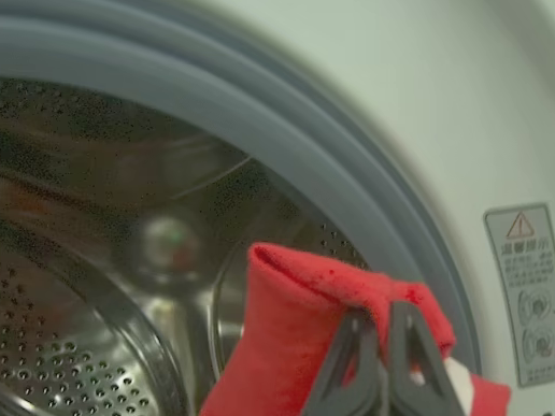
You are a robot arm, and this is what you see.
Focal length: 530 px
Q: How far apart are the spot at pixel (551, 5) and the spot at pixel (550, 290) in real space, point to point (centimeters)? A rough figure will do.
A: 11 centimeters
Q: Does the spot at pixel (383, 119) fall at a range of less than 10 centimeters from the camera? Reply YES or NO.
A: NO
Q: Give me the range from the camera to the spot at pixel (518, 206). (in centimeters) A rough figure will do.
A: 19 centimeters
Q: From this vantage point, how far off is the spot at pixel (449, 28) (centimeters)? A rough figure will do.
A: 17 centimeters
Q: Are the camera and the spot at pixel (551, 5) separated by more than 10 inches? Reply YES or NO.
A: NO
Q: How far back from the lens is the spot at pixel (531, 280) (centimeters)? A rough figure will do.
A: 20 centimeters
